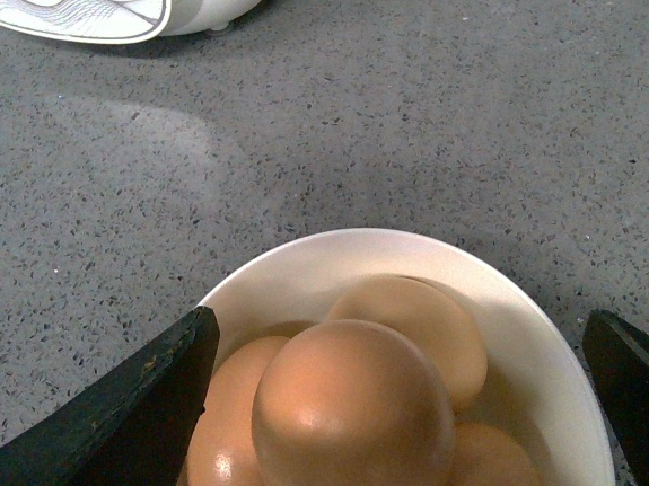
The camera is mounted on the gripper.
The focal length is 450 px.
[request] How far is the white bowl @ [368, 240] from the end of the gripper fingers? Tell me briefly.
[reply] From the end effector fingertips to the white bowl @ [368, 240] it is 4.1 cm.
